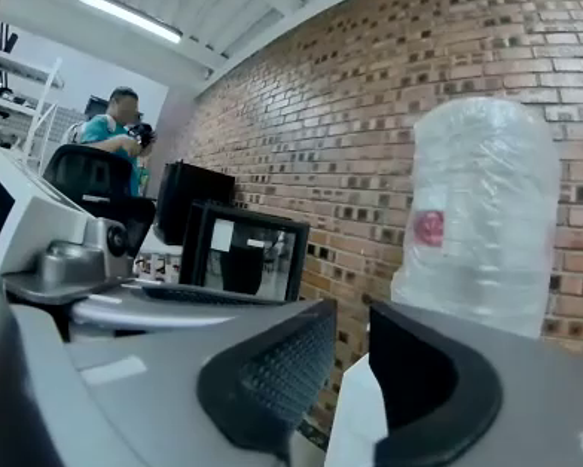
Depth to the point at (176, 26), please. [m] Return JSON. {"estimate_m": 1.896}
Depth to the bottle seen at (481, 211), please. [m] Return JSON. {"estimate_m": 0.212}
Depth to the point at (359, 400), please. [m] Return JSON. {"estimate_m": 0.303}
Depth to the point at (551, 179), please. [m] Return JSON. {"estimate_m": 0.168}
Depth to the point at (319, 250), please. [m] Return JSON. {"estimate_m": 0.917}
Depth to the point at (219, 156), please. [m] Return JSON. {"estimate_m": 1.800}
